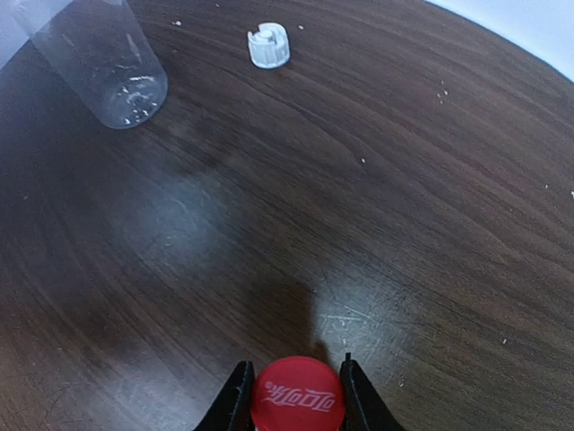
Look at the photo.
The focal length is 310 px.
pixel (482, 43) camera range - 233 millimetres
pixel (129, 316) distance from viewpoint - 167 millimetres
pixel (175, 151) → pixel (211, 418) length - 187 millimetres
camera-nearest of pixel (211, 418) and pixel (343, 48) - pixel (211, 418)
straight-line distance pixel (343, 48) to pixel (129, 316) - 262 millimetres
